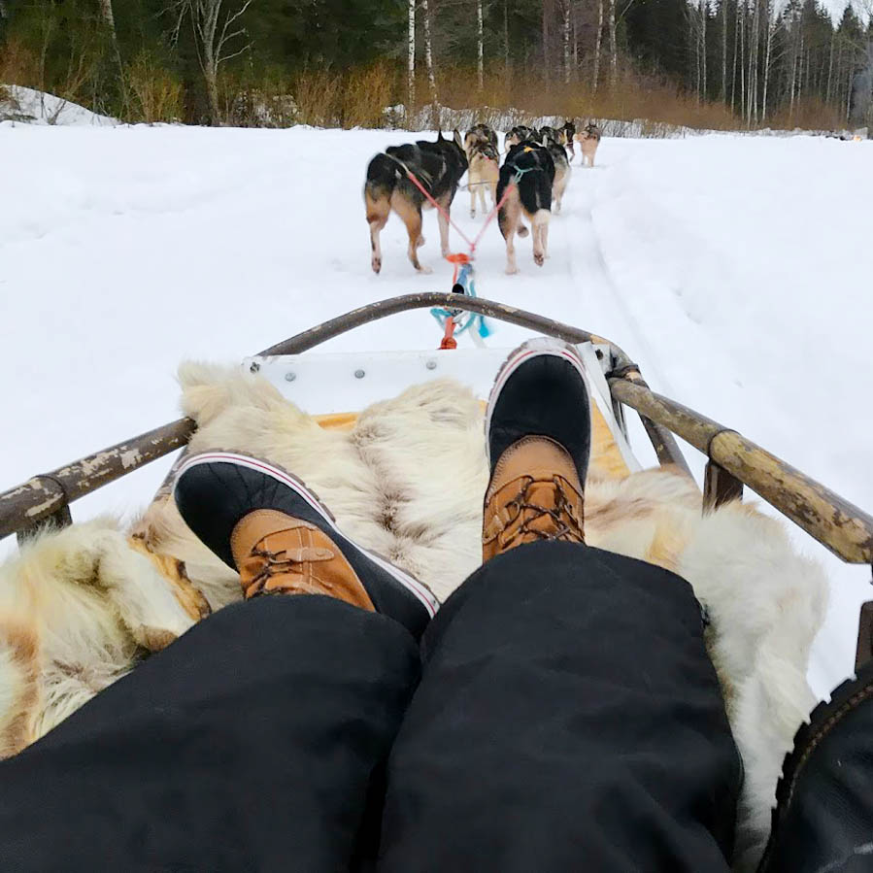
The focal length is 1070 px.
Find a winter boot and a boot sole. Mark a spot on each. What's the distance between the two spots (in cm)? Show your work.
Winter boot: at (289, 539), depth: about 100.5 cm
Boot sole: at (320, 512), depth: about 104.1 cm
Difference across the image: about 3.4 cm
Depth difference = 104.1 - 100.5 = 3.6 cm
Straight-line distance = sqrt(difference across the image^2 + depth difference^2) = sqrt(3.4^2 + 3.6^2) = 5.0 cm
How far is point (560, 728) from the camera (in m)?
0.853
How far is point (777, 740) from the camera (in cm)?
85.5
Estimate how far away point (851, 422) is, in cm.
136.8
